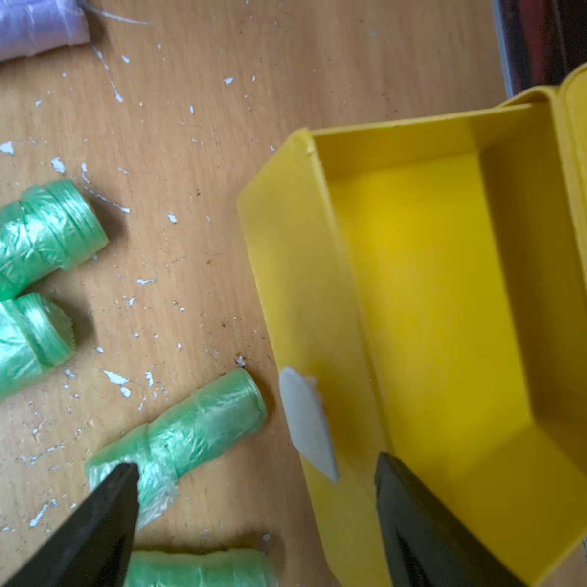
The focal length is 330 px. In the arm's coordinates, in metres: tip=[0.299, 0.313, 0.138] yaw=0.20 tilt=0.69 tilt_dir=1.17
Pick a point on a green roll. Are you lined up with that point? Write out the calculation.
Green roll: at (196, 432)
Spot straight below the gripper: (167, 391)
Error right in the image ≈ 0.010 m
Error up in the image ≈ -0.015 m
Image right, in the arm's axes = (cos(yaw), sin(yaw)) = (cos(0.20), sin(0.20)) = (0.980, 0.199)
Image up, in the arm's axes = (-sin(yaw), cos(yaw)) = (-0.199, 0.980)
Move = error right × image right + error up × image up = 0.010 × (0.980, 0.199) + (-0.015) × (-0.199, 0.980) = (0.013, -0.013) m
Goal = tip + move = (0.299, 0.313) + (0.013, -0.013) = (0.312, 0.300) m
Length of the move = √(0.013² + (-0.013)²) = 0.018 m
Lined up (within 0.02 m)? 0.018 < 0.02, so yes
